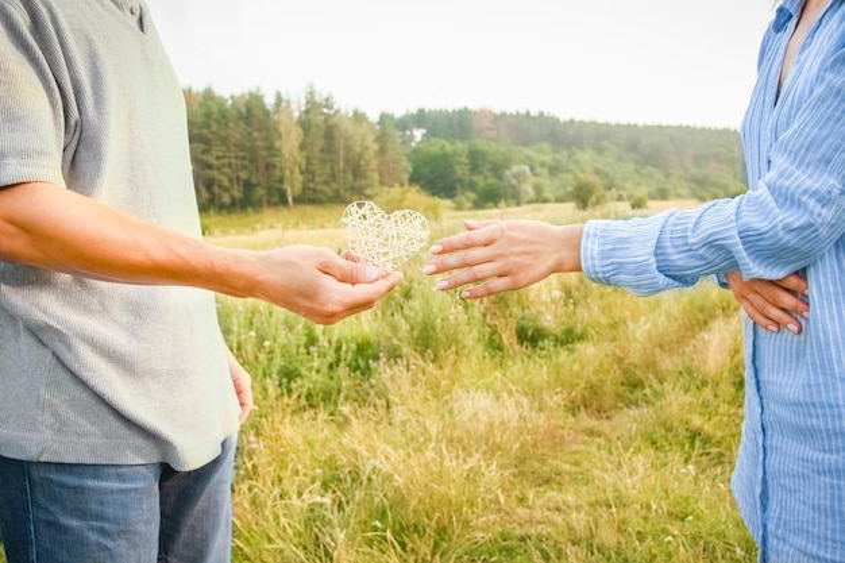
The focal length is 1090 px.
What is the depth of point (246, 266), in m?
1.028
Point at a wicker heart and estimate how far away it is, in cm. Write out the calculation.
Location: (382, 234)
Edge pixels: (342, 226), (427, 242)
Apparent size = √((427 - 342)² + (242 - 226)²) = 86 px
Actual size ≈ 9.8 cm
Depth = focal length × actual size / apparent size = 1090 × 9.8 / 86 = 124.2 cm
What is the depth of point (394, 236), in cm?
124.9
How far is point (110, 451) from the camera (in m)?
1.017
